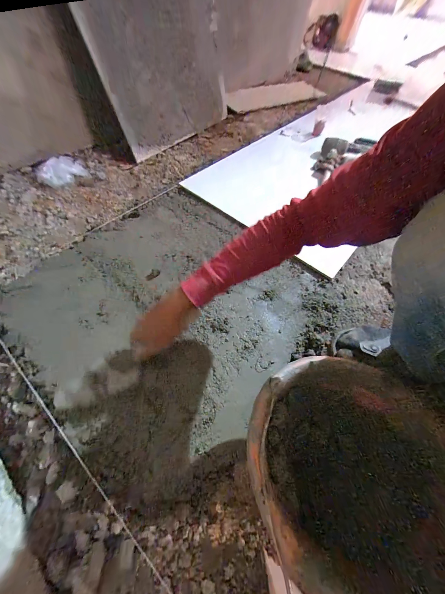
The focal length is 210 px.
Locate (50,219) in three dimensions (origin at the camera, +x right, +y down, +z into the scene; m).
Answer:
(-0.546, -0.245, 0.677)

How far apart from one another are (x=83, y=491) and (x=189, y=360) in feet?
0.90

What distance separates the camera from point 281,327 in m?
0.49

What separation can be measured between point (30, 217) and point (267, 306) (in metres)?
0.77

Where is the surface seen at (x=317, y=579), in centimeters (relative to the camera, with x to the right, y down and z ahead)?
(8.5, 25.5, 19.3)

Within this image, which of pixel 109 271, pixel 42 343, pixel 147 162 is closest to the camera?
pixel 42 343

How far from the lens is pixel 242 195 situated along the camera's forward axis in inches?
42.28

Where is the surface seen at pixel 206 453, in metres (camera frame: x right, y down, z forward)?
(-0.028, 0.269, 0.366)

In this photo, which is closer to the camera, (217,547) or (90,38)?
(217,547)

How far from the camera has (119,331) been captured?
0.46 meters

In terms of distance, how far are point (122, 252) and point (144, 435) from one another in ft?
1.44

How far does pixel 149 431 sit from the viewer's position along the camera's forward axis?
14.78 inches

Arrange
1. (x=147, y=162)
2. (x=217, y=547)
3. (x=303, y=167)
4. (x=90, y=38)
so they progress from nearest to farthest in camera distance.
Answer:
(x=217, y=547), (x=90, y=38), (x=147, y=162), (x=303, y=167)

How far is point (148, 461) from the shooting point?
0.36 metres

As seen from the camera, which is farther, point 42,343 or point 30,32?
point 30,32

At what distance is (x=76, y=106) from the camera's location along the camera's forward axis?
2.896 feet

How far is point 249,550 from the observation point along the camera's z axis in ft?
1.07

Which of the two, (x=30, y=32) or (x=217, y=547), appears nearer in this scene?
(x=217, y=547)

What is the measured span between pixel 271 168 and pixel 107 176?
0.71 metres

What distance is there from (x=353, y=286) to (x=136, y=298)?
0.57 metres

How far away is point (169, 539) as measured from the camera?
33.2 centimetres

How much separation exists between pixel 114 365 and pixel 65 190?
27.58 inches

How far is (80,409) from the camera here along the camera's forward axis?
0.38 metres
